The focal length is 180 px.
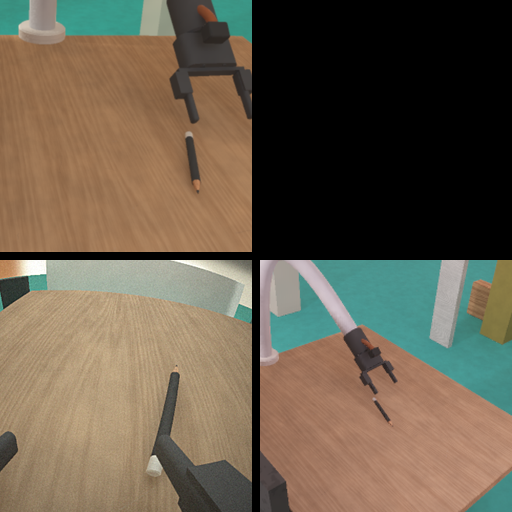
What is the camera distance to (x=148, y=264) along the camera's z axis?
477mm

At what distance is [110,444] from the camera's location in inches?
5.23

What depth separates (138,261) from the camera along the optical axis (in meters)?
0.470

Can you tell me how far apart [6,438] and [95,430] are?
0.236ft

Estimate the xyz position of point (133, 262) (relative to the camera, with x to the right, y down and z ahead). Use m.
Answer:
(0.033, -0.391, 0.474)

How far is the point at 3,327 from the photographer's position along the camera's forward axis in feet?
0.789

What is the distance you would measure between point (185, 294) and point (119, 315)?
37.7cm

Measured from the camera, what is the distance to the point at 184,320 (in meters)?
0.341

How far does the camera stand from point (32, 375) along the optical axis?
171 mm

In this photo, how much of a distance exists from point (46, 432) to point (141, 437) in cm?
7.7

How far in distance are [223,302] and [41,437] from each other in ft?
2.306

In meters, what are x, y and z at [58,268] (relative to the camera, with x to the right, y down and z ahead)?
(-0.217, -0.398, 0.475)

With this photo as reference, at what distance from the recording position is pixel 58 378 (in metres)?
0.174

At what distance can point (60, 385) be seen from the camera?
16.8 centimetres

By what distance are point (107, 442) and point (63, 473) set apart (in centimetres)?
4.1

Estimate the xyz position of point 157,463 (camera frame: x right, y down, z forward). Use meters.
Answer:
(0.023, 0.054, 0.115)

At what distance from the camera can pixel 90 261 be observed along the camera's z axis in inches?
18.39
